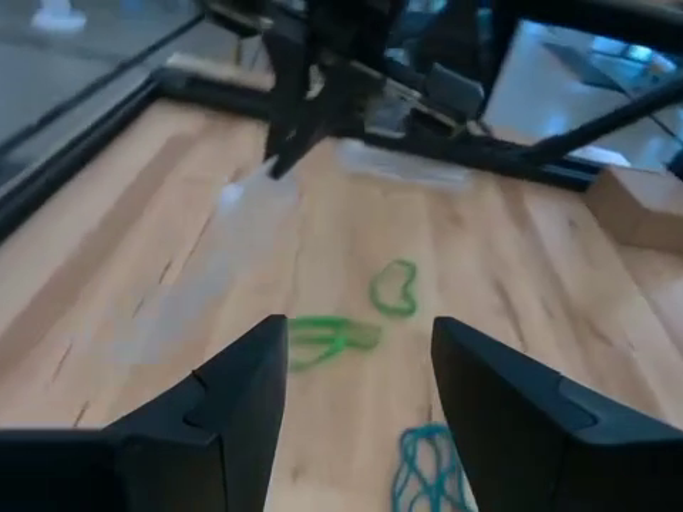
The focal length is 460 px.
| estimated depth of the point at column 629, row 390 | 373 mm |
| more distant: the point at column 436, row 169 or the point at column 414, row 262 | the point at column 436, row 169 |
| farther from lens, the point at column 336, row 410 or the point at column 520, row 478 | the point at column 336, row 410 |
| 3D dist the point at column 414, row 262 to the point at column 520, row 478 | 377 mm |
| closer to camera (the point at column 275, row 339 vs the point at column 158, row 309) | the point at column 275, row 339 |
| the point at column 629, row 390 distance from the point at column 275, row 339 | 384 mm |
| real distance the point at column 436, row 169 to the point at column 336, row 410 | 386 mm |
